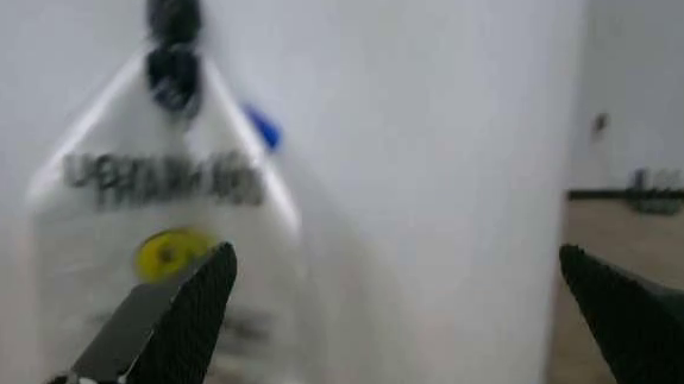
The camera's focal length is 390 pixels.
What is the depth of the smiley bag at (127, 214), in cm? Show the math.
Physical span ≈ 30.0 cm
Opposite edges: (31, 222), (293, 202)
Span in pixels = sqrt((293 - 31)^2 + (222 - 202)^2) = 263 px
Distance = focal length * physical span / span in pixels = 390 * 30.0 / 263 = 44.5 cm
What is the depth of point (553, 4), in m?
0.474
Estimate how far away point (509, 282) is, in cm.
55.4
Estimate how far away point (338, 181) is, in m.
0.509
